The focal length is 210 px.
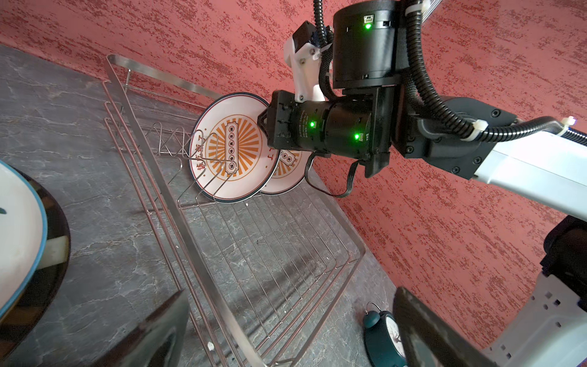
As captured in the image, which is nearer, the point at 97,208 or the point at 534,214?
the point at 97,208

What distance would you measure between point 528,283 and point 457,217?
0.20 meters

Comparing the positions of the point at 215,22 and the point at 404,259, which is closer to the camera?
the point at 215,22

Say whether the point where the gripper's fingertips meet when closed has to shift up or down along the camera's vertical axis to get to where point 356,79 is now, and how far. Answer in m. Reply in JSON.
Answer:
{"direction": "up", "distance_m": 0.135}

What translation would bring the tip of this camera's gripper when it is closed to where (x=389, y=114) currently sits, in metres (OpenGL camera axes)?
(0.093, 0.110, -0.097)

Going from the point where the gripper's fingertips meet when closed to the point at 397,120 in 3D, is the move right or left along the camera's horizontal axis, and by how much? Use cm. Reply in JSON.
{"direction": "right", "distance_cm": 9.9}

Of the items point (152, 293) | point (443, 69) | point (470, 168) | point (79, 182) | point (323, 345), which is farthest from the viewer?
point (443, 69)

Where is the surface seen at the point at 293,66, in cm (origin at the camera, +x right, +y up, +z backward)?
(0.3, 13.6, -25.9)

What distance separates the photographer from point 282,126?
253mm

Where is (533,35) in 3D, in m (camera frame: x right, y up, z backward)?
(0.664, 0.375, -0.563)

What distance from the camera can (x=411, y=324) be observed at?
8.1 centimetres

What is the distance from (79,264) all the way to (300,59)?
0.31 meters

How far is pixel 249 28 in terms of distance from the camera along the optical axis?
0.48 meters

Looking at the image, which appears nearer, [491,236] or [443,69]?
[491,236]

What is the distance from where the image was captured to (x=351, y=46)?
175mm

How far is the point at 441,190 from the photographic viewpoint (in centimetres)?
66.0

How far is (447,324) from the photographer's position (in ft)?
0.23

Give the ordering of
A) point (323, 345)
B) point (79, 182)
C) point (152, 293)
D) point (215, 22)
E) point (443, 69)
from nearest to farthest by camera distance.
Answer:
point (152, 293)
point (79, 182)
point (323, 345)
point (215, 22)
point (443, 69)

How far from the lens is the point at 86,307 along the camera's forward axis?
7.47 inches

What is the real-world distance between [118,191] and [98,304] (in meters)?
0.14

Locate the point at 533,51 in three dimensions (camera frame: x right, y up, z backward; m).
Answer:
(0.662, 0.334, -0.560)

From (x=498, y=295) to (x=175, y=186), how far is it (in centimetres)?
84.4

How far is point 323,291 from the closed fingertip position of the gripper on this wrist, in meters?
0.36

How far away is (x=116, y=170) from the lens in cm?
29.6

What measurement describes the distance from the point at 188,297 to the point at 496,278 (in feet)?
2.54

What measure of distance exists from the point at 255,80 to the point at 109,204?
0.46m

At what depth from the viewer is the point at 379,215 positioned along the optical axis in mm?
771
